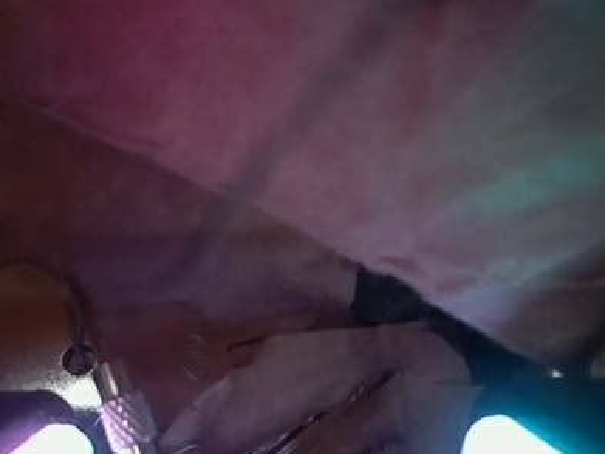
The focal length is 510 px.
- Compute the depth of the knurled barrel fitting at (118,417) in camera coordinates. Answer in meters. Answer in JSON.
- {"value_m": 0.088}
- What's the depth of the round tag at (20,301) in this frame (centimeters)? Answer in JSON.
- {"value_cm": 8.9}
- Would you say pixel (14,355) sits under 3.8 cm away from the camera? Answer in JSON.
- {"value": false}
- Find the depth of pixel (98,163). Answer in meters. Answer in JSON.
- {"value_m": 0.090}
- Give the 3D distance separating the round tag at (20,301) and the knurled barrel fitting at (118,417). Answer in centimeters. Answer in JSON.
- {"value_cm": 2.8}
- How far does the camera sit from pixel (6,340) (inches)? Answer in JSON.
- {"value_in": 3.4}
